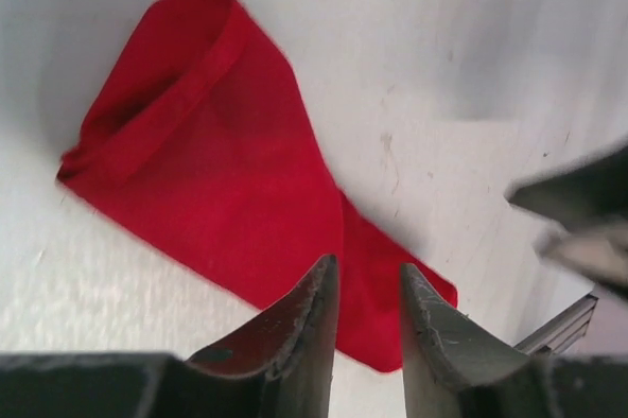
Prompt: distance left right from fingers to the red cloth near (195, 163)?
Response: Left 2.4 inches

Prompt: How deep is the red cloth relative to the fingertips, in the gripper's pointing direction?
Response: Roughly 1.5 inches

